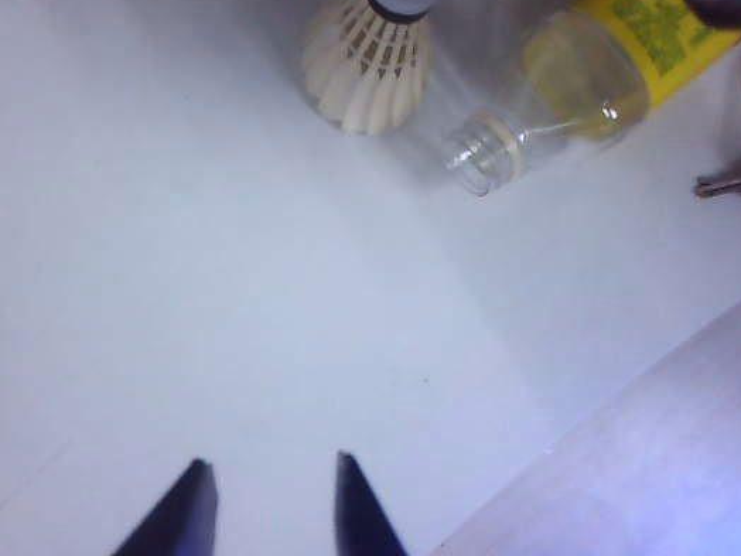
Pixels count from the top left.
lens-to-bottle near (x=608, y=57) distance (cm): 24.9
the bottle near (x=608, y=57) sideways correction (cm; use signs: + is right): 11.1
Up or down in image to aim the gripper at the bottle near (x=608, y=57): up
